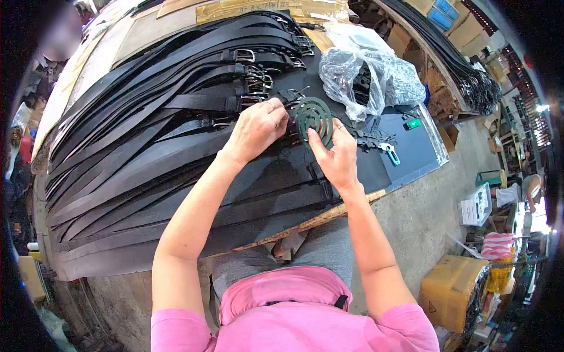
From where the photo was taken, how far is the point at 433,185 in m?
1.336

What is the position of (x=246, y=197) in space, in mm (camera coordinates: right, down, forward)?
(-74, 27, 363)

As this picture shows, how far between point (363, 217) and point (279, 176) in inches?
7.23

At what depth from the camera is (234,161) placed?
278mm

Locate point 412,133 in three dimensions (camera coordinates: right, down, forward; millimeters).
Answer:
(398, -156, 436)

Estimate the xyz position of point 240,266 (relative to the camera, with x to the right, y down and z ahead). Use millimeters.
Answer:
(-104, 202, 405)

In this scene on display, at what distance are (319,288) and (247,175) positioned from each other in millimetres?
286

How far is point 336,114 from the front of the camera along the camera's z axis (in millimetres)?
414

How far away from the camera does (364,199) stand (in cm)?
29.3

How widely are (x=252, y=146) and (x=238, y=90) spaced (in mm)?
167

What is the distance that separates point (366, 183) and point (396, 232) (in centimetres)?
114.4

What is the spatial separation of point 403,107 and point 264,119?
491 mm

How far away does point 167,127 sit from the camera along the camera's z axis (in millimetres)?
347

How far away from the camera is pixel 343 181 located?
0.911ft

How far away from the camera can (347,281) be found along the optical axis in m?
0.421

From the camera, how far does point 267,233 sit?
1.188 feet

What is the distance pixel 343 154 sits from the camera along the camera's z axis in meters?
0.260
